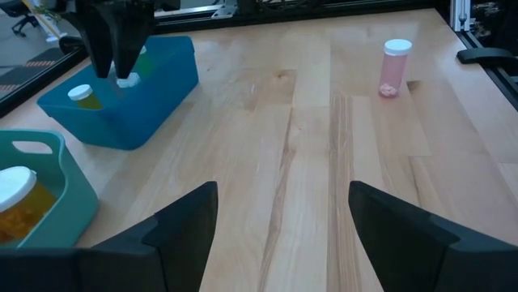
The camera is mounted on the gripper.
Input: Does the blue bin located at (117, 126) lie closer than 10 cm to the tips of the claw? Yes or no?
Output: no
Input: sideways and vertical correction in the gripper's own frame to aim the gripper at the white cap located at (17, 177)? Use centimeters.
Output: Go 20.4 cm left and 3.6 cm down.
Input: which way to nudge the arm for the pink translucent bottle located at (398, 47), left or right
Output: The pink translucent bottle located at (398, 47)? right.
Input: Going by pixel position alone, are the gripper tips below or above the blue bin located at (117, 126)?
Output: In the frame, the gripper tips are below the blue bin located at (117, 126).
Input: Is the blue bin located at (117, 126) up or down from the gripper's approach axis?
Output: Go down.
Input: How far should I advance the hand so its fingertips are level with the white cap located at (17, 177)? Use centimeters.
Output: The white cap located at (17, 177): 8.8 cm.
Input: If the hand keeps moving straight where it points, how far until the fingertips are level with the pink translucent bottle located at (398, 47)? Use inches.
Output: Approximately 7.7 in.
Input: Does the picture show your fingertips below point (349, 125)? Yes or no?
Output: Yes.
